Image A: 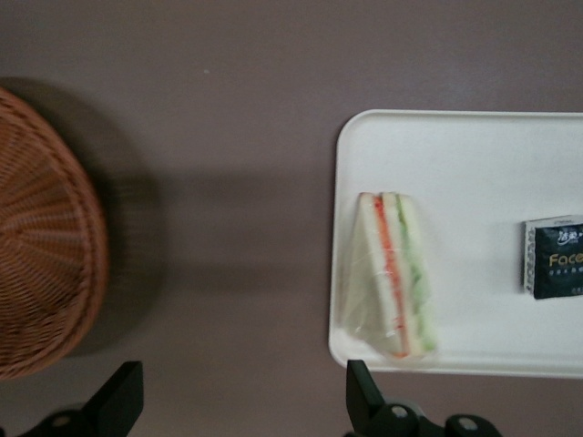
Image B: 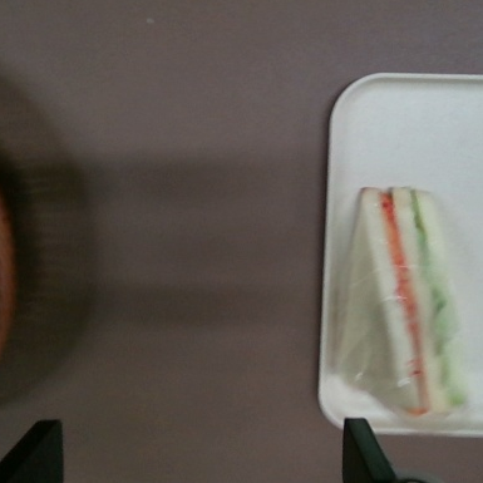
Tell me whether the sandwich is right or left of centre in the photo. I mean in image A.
right
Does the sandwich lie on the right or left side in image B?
right
